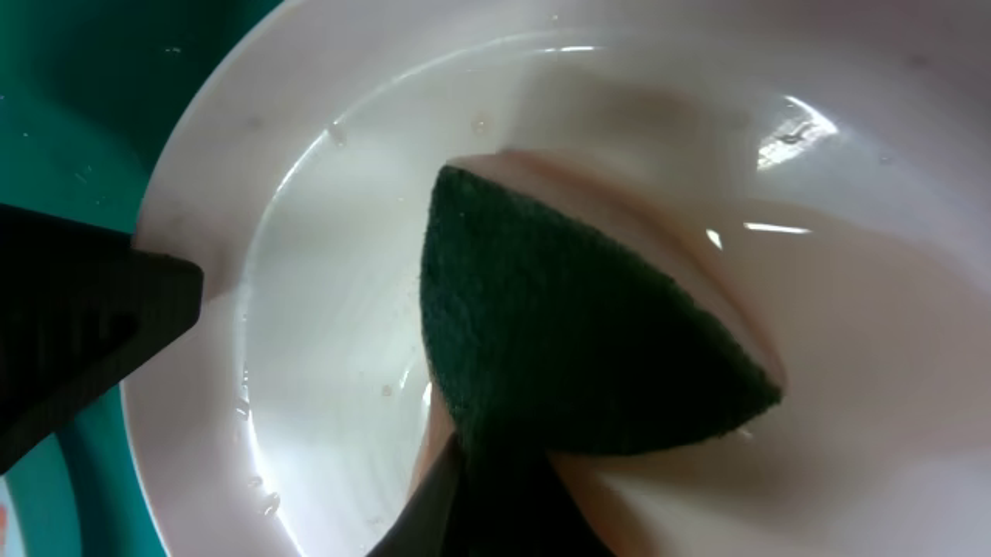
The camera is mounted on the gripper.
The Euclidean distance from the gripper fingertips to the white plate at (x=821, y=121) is 3.1 inches.
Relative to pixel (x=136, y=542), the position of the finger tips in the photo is higher.
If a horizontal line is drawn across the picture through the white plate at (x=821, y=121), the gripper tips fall below it.
